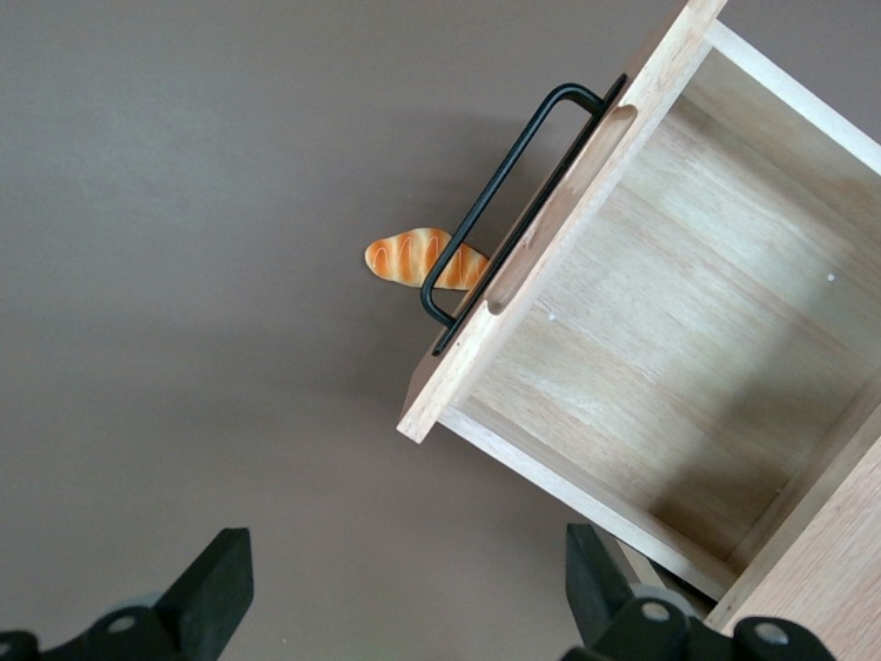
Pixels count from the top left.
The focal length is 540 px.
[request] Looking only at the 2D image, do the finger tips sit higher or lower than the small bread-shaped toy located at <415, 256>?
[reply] In the 2D image, the finger tips appear lower than the small bread-shaped toy located at <415, 256>.
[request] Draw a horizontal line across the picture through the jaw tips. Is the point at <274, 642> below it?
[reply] Yes.
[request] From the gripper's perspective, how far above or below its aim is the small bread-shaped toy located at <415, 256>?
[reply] Target offset 7.0 cm up.
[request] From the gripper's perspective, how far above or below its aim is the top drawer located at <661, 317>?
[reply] Target offset 2.8 cm up.
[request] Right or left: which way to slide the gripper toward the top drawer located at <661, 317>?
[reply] Right, as far as I can tell.
